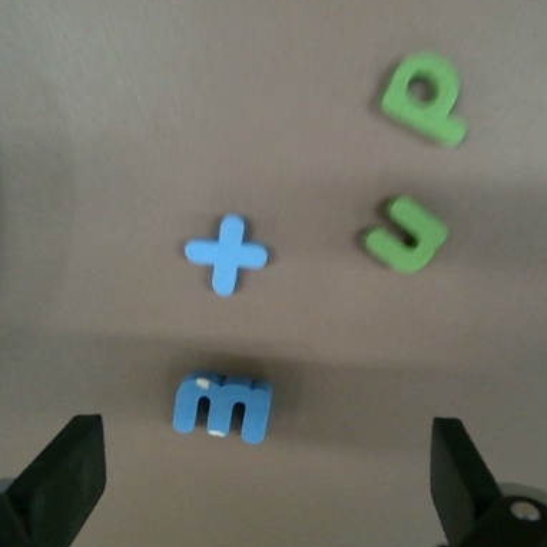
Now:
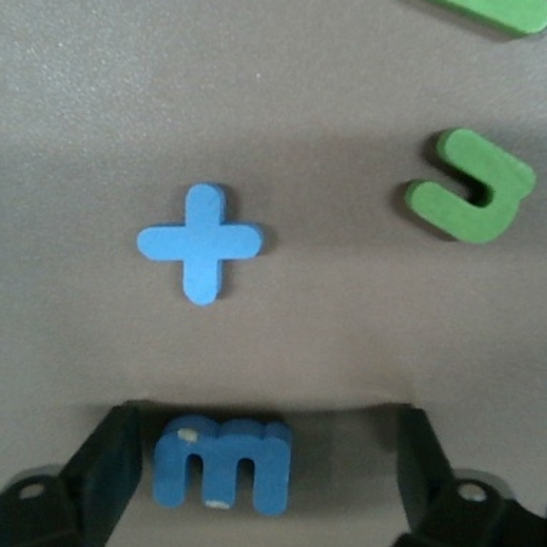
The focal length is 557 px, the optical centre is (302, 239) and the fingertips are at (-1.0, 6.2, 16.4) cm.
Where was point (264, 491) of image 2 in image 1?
[249, 426]
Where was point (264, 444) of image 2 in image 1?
[253, 393]
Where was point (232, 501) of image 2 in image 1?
[227, 432]
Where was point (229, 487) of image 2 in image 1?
[226, 422]
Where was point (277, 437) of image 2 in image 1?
[262, 389]
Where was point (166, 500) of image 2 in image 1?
[182, 427]
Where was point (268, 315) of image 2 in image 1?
[266, 306]
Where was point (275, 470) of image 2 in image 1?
[259, 412]
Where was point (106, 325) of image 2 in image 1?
[156, 303]
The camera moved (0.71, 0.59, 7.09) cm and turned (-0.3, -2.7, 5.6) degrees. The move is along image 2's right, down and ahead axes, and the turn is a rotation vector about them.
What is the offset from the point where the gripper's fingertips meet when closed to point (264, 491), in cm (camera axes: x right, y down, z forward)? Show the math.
Same point in image 1: (249, 426)
Lens distortion: small
With the camera's turn undone = (249, 426) rotated by (0.3, 2.7, -5.6) degrees = (294, 425)
Parallax in y = 425 − 491 = -66 px
Pixels from centre = 425 − 239 = 186 px
Depth = (focal length × move down − pixels from centre × move ahead) ÷ parallax = (557 × 0.59 − 186 × 7.09) ÷ (-66) = (328.63 − 1318.74) ÷ (-66) = -990.11 ÷ (-66) = 15.0 cm
Right of the camera = (x − centre x) × depth ÷ focal length = (264 − 302) × 15.0 ÷ 557 = -1.0 cm
Down from the camera = (y − centre y) × depth ÷ focal length = (491 − 239) × 15.0 ÷ 557 = 6.8 cm
Offset = (right, down, depth) − fingertips = (-1.0, 6.8, 15.0) − (-1.0, 6.2, 16.4) = (0.0, 0.6, -1.4) cm
Would the fingertips close on that exact spot? yes
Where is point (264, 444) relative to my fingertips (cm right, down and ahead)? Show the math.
Same point in image 1: (253, 393)
Lens distortion: small
With the camera's turn undone = (253, 393) rotated by (0.3, 2.7, -5.6) degrees = (294, 392)
Parallax in y = 392 − 444 = -52 px
Pixels from centre = 392 − 239 = 153 px
Depth = (focal length × move down − pixels from centre × move ahead) ÷ parallax = (557 × 0.59 − 153 × 7.09) ÷ (-52) = (328.63 − 1084.77) ÷ (-52) = -756.14 ÷ (-52) = 14.5 cm
Right of the camera = (x − centre x) × depth ÷ focal length = (264 − 302) × 14.5 ÷ 557 = -1.0 cm
Down from the camera = (y − centre y) × depth ÷ focal length = (444 − 239) × 14.5 ÷ 557 = 5.3 cm
Offset = (right, down, depth) − fingertips = (-1.0, 5.3, 14.5) − (-1.0, 6.2, 16.4) = (0.0, -0.9, -1.9) cm
Would the fingertips close on that exact spot? maybe
